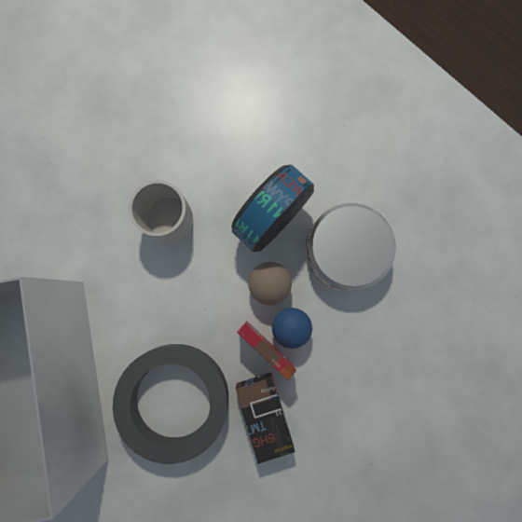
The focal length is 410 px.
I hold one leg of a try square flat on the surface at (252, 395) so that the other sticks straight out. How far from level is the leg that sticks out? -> 90 degrees
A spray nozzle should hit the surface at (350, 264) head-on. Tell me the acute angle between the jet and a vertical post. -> 0 degrees
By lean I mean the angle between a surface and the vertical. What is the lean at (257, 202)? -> 74 degrees
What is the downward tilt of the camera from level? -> 85 degrees
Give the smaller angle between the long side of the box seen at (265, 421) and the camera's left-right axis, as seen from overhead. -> 73 degrees
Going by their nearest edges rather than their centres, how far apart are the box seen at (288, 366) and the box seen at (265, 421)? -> 1 cm
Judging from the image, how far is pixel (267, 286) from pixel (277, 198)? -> 9 cm
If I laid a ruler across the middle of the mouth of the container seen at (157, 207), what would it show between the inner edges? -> 5 cm
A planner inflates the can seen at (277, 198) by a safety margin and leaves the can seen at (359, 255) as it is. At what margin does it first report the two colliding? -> 2 cm
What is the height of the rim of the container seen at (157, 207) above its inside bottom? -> 5 cm
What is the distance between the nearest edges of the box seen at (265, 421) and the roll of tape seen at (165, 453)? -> 1 cm
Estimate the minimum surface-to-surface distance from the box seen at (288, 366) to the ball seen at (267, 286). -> 2 cm
